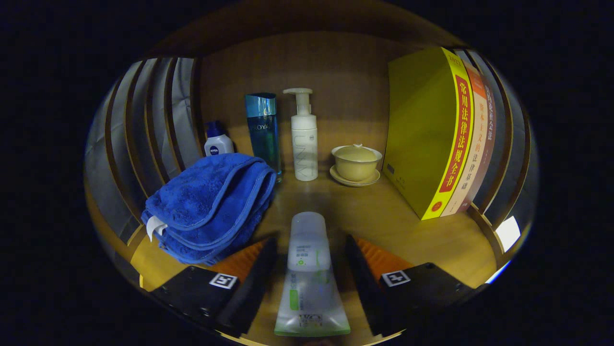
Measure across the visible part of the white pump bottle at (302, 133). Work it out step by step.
Actual span ≈ 4.3 cm
Edges: (291, 135), (317, 132)
Span in pixels = √((317 - 291)² + (135 - 132)²) = 26 px
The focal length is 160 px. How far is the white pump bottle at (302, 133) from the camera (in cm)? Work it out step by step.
Distance from the camera = focal length · actual span / span in pixels = 160 · 4.3 / 26 = 26.5 cm
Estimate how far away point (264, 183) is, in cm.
18.6
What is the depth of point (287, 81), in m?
0.232
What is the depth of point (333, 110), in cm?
26.0
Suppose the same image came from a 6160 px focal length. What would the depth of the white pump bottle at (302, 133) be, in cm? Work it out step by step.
Distance from the camera = focal length · actual span / span in pixels = 6160 · 4.3 / 26 = 1018.8 cm
